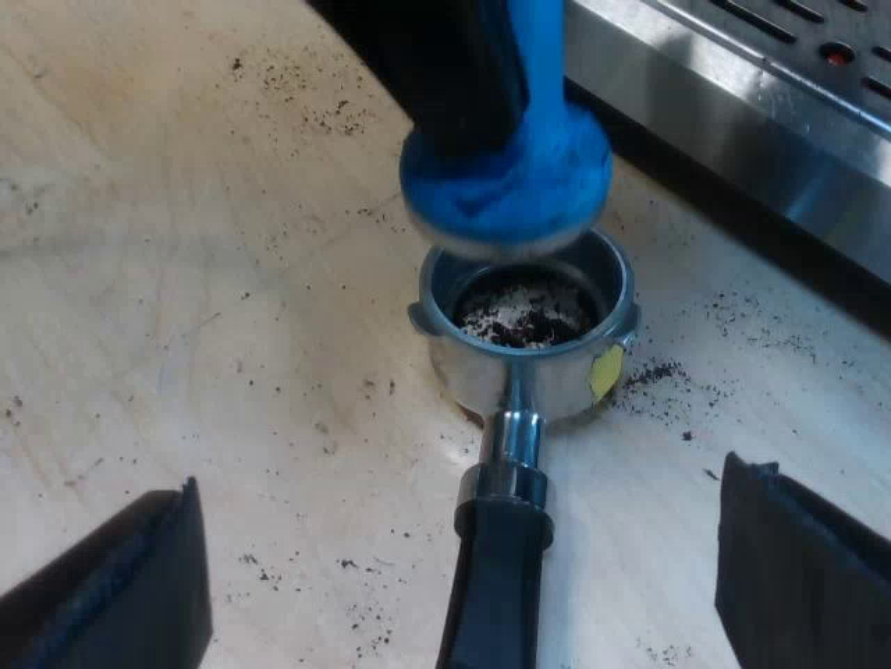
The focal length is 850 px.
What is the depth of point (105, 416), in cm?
25.9
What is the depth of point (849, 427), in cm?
25.4
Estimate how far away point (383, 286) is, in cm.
28.7
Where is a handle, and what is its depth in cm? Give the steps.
Location: (506, 533)
Opposite edges: (454, 581), (538, 591)
Apparent size = sqrt((538 - 454)**2 + (591 - 581)**2) = 85 px
True size ~ 2.0 cm
Distance = focal length * true size / apparent size = 850 * 2.0 / 85 = 20.0 cm
